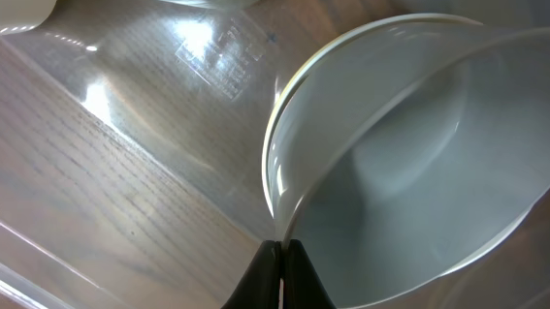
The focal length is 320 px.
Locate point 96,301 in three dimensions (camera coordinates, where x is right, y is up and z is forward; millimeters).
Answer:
(-129, -107, 228)

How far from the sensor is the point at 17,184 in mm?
198

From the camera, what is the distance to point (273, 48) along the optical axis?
0.171 meters

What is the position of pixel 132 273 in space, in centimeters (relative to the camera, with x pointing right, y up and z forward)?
(-9.9, -8.3, 22.0)

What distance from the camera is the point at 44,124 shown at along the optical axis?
18.5 cm

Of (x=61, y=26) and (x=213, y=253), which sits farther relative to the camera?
(x=213, y=253)

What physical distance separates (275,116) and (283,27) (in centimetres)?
4.8

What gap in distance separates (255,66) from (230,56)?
15mm

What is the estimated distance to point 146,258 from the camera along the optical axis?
0.216 metres

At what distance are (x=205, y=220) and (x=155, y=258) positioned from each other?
0.047m

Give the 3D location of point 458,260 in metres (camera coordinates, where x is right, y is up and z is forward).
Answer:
(0.087, -0.050, 0.148)

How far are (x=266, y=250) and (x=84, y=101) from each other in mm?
153

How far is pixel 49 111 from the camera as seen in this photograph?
0.601ft

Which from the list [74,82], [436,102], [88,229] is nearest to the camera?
[436,102]

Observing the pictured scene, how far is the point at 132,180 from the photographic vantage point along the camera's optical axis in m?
0.197

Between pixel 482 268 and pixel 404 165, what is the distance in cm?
12.8

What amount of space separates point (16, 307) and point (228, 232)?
0.169m

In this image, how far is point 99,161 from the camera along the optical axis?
0.193 metres

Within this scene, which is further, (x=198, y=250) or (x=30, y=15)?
(x=198, y=250)

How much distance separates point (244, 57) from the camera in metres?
0.173

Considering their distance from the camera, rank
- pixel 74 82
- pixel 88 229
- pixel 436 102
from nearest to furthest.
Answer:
1. pixel 436 102
2. pixel 74 82
3. pixel 88 229

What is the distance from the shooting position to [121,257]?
0.216 m

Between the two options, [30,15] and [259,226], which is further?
[259,226]
